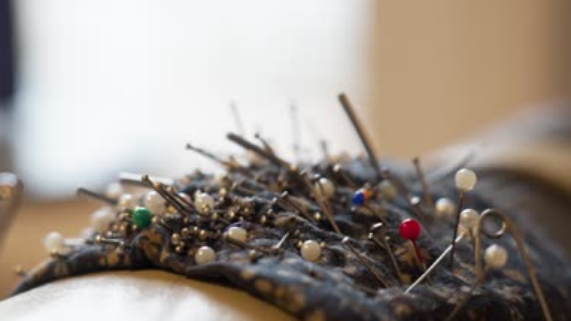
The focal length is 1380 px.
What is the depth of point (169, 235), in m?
0.278
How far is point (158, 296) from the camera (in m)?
0.261
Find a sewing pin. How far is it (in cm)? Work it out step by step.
Position in the image: (462, 188)
Endpoints: (449, 263), (467, 169)
Apparent size = √((467 - 449)² + (263 - 169)²) = 96 px
Real size ≈ 2.0 cm
Distance from the camera = focal length · real size / apparent size = 1380 · 2.0 / 96 = 28.8 cm
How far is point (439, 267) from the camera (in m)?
0.278
